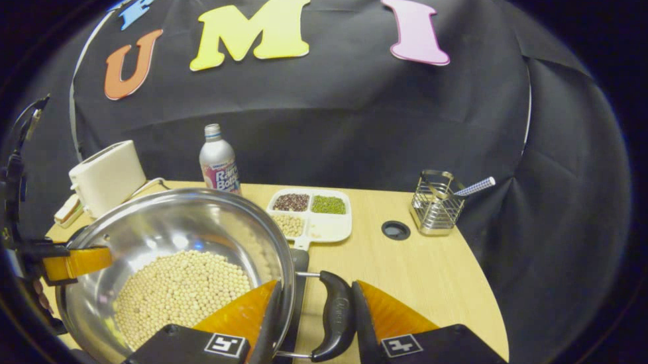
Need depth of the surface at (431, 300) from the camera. ~21.5 centimeters
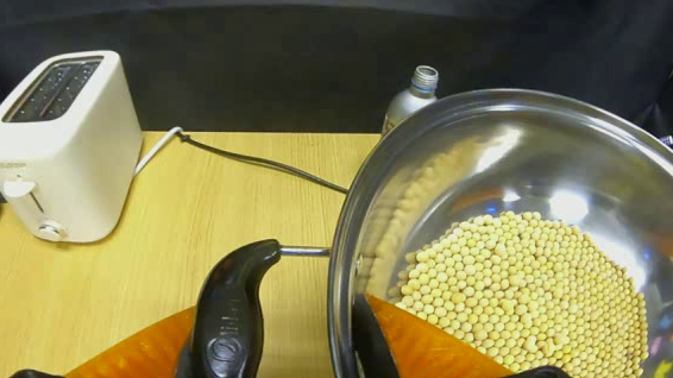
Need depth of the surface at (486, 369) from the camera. ~9.4 centimeters
